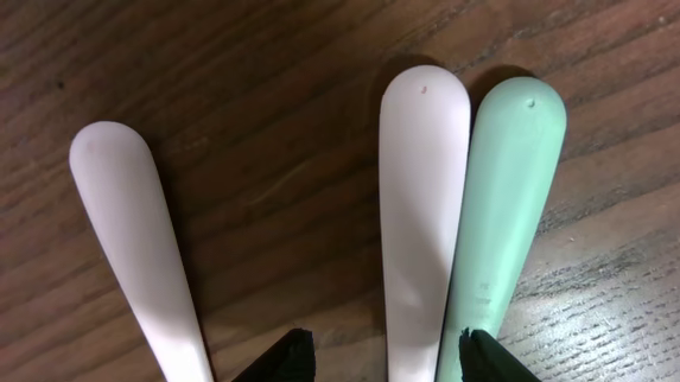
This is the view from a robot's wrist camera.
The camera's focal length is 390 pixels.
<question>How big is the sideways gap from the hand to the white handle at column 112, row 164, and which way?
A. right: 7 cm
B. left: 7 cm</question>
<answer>B. left: 7 cm</answer>
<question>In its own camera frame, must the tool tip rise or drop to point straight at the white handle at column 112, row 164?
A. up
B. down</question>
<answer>A. up</answer>
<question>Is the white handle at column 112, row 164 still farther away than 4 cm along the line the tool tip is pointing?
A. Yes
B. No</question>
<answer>B. No</answer>
